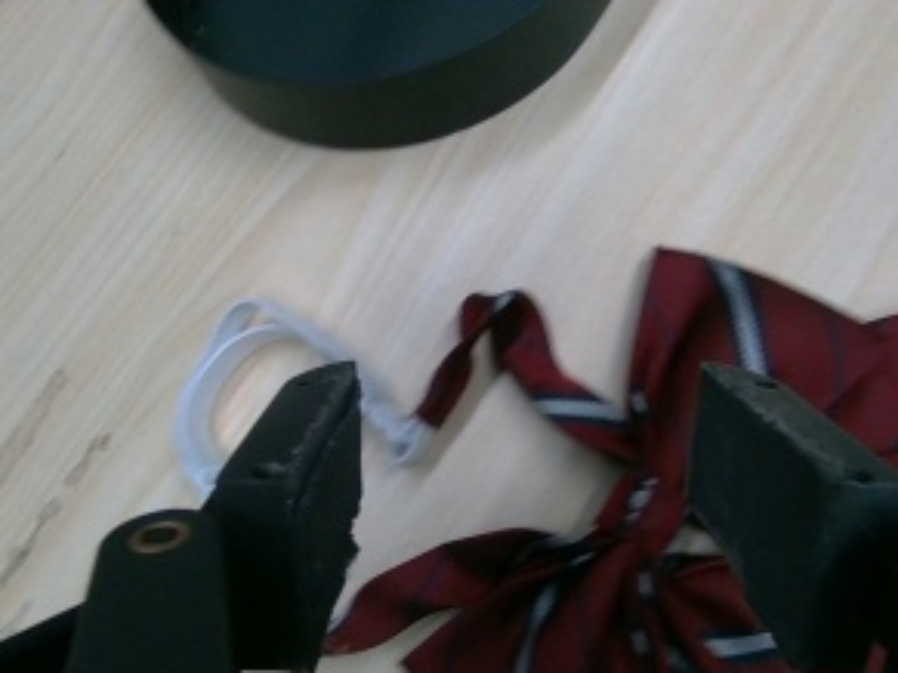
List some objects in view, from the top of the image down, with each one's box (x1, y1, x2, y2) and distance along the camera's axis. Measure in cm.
1. black round container: [148, 0, 608, 148]; 20.9 cm
2. white elastic cord: [176, 299, 432, 497]; 19.3 cm

